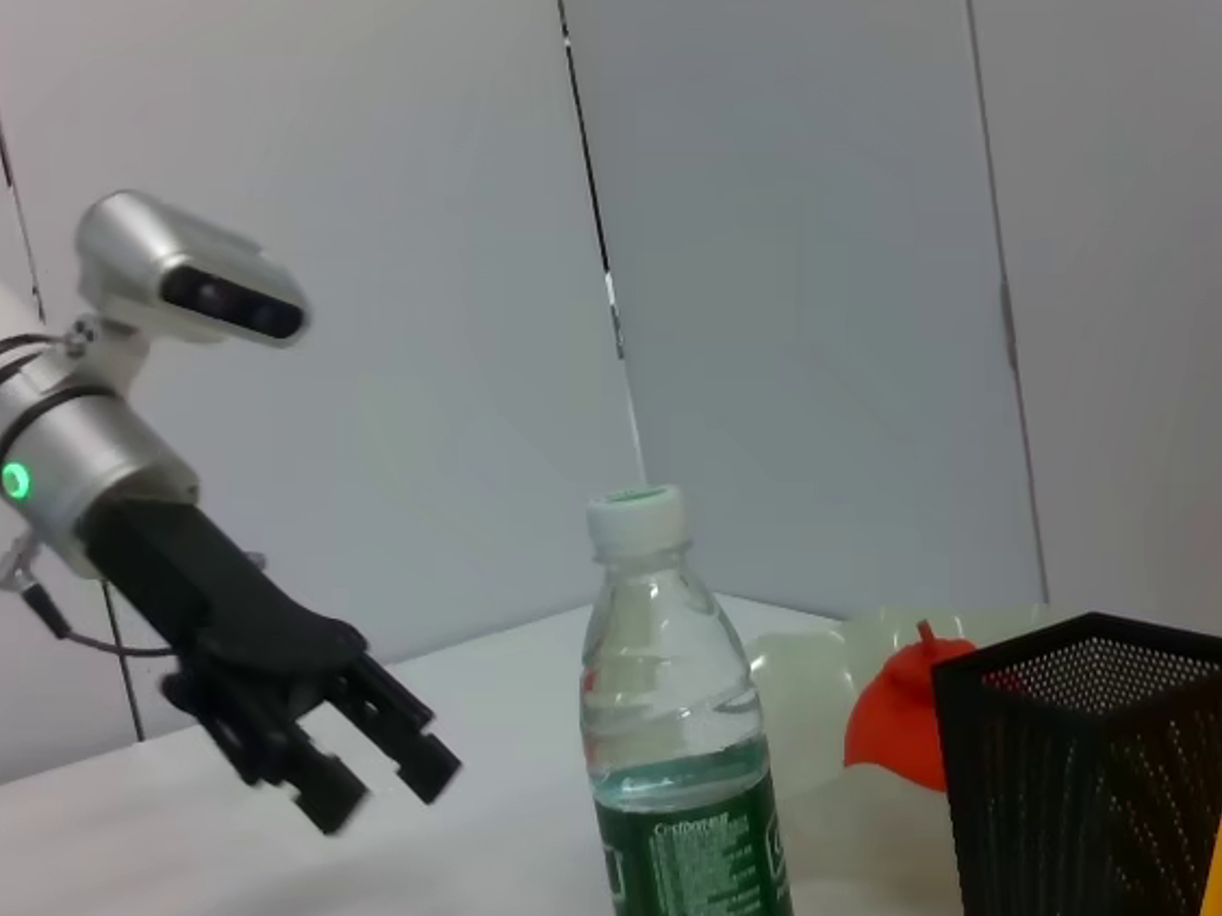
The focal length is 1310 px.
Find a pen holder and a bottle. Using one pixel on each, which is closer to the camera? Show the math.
Pen holder: at (1092, 728), depth ≈ 35.7 cm
Bottle: at (671, 708), depth ≈ 41.2 cm
Depths: 35.7 < 41.2
Closer to the camera: pen holder
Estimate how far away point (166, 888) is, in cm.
62.8
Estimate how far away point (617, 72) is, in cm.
95.3
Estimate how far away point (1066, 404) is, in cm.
67.0
